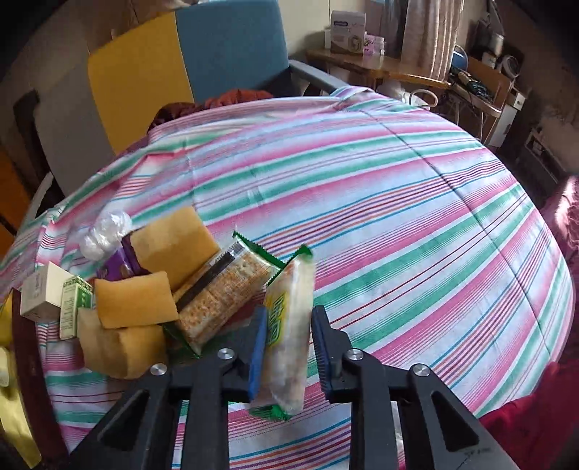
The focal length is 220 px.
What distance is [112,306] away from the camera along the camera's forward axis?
0.359 ft

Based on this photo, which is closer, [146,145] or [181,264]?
[181,264]

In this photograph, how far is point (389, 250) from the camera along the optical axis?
0.654ft

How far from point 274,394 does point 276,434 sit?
0.263ft

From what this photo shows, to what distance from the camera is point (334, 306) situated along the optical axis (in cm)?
17.5

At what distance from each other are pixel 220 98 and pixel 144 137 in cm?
22.9

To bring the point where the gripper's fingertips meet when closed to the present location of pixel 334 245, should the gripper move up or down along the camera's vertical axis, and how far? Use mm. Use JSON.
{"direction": "up", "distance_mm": 43}

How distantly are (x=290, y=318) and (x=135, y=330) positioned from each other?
11.1 centimetres

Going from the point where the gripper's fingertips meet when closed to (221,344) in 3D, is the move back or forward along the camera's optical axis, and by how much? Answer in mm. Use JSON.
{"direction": "forward", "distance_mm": 33}

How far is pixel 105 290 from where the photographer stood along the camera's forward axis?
0.106 metres

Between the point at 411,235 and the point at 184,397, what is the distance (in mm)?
231

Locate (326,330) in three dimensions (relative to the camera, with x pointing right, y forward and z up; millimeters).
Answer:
(17, 93, -34)

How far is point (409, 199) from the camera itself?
0.233 meters

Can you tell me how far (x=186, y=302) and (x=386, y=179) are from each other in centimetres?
25.8

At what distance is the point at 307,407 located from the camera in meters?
0.134

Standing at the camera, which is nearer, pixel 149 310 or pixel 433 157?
pixel 149 310

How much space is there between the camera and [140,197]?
257 millimetres

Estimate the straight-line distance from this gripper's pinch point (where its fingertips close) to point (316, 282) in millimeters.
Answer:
64

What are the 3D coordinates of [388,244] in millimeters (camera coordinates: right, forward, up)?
(98, 202, 8)

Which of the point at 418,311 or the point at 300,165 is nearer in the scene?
the point at 418,311

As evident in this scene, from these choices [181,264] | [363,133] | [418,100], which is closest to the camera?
[181,264]

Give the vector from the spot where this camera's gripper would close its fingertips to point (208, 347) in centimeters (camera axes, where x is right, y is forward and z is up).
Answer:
(-6.5, 3.1, -4.0)

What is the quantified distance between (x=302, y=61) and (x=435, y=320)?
3.914ft

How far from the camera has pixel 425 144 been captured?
298mm

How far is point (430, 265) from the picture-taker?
0.615 ft

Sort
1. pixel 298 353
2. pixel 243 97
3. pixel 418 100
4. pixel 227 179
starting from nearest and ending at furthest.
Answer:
pixel 298 353
pixel 227 179
pixel 243 97
pixel 418 100

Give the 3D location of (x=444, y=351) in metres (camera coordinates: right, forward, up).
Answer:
(0.135, 0.144, -0.085)
